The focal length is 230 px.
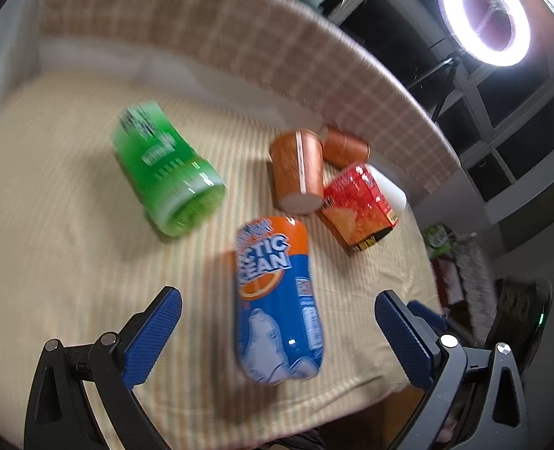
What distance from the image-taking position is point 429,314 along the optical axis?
208mm

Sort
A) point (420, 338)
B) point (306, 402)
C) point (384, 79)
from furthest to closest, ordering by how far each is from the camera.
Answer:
1. point (384, 79)
2. point (306, 402)
3. point (420, 338)

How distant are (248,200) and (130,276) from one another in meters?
0.151

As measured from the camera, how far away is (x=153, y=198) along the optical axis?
0.154m

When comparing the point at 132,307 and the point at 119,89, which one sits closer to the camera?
the point at 132,307

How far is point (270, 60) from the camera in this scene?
26.2cm

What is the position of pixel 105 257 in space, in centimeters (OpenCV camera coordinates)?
(-13.6, 2.6, 14.8)

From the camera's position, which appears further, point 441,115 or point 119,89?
point 441,115

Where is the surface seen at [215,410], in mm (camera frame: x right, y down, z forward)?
(-48, 145, 136)

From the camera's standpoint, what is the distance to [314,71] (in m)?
0.280

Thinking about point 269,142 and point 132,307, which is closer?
point 132,307

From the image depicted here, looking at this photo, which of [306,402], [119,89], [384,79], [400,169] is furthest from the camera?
[400,169]

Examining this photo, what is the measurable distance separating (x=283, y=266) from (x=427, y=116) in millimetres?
444

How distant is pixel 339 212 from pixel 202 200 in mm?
172

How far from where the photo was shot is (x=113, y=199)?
0.561ft

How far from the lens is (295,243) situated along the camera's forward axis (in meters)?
0.178

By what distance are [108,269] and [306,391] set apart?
0.208 m

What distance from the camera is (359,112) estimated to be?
0.348m

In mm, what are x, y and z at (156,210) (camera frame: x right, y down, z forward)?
(-87, -10, 154)

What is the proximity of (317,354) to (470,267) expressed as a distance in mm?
1230

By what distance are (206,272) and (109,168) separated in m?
0.142

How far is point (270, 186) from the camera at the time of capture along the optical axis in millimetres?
291

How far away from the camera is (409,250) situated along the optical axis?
433mm
